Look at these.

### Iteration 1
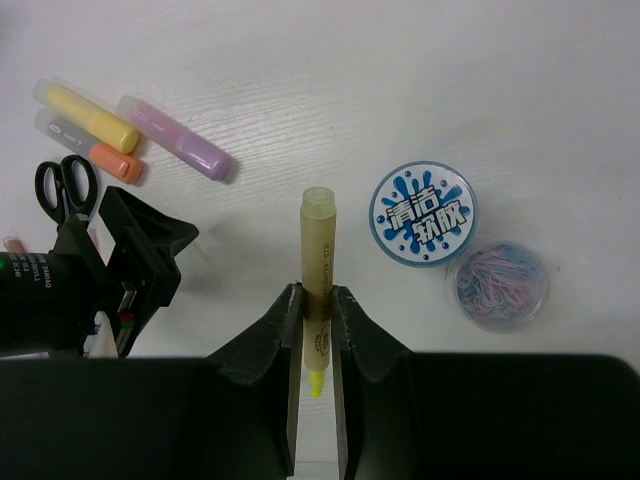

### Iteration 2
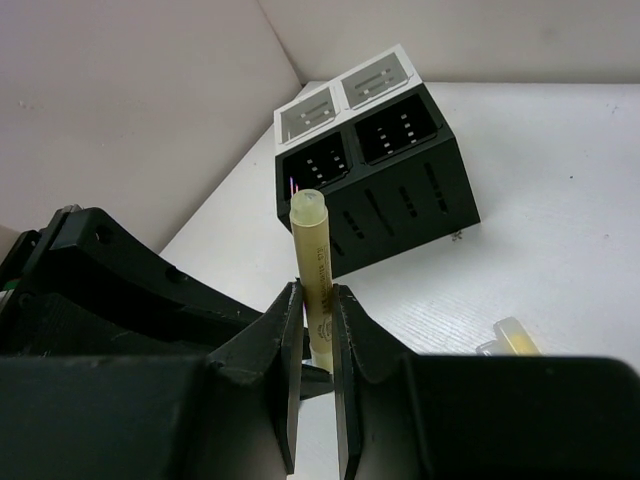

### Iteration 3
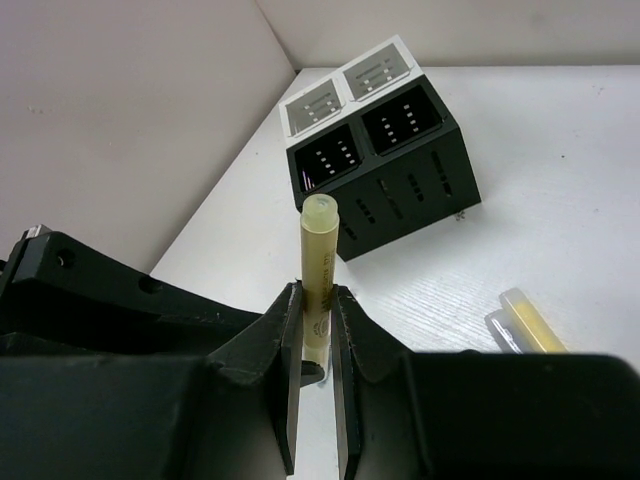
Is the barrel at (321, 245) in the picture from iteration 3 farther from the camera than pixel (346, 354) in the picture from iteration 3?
yes
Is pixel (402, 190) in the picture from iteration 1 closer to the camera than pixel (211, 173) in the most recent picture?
yes

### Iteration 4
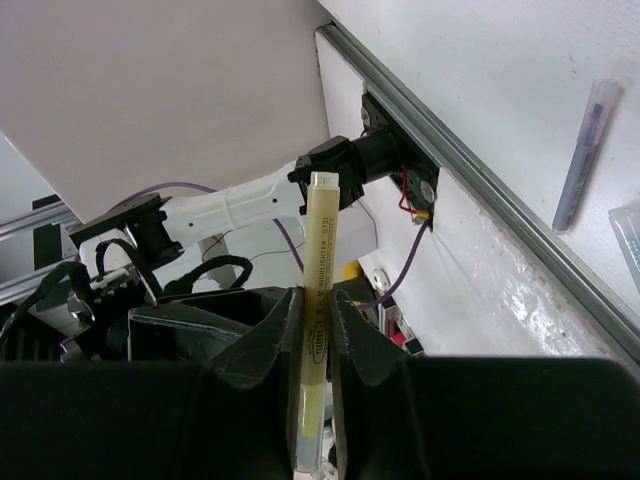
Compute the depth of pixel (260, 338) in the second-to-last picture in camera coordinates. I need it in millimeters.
91

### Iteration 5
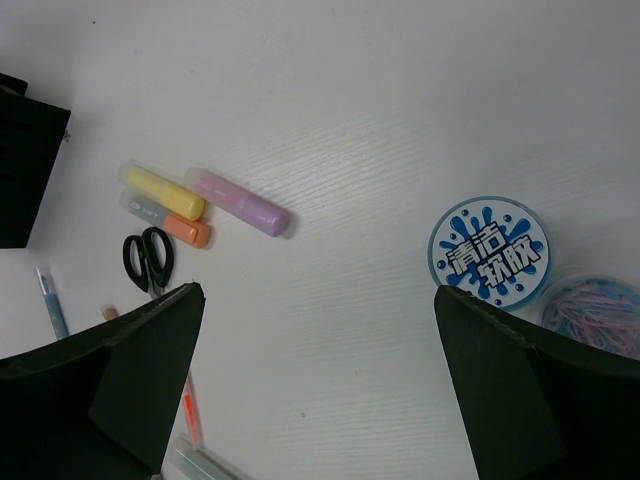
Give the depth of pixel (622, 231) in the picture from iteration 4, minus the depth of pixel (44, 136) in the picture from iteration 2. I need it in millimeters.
-322

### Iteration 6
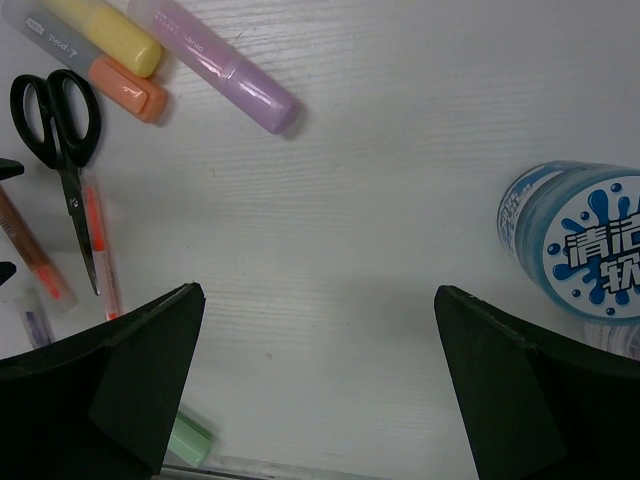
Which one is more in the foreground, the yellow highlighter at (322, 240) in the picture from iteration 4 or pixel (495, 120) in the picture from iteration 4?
yellow highlighter at (322, 240) in the picture from iteration 4
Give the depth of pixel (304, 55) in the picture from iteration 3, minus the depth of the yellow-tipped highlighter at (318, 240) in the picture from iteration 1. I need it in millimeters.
702
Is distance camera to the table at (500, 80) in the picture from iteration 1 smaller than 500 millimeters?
yes
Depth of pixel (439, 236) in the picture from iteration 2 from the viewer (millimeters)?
451
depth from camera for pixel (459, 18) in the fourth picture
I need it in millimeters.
327
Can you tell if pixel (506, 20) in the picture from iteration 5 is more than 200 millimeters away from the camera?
yes
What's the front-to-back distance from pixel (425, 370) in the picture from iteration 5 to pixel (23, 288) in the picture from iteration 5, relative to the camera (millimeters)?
210
